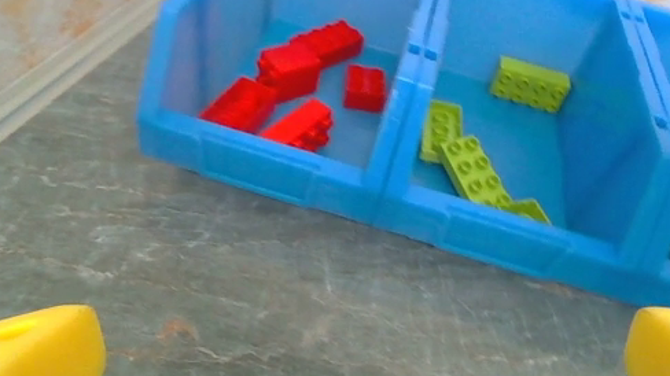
> Say whether the red lego at <365, 81> is less than 10 centimeters from the pincer tips.
No
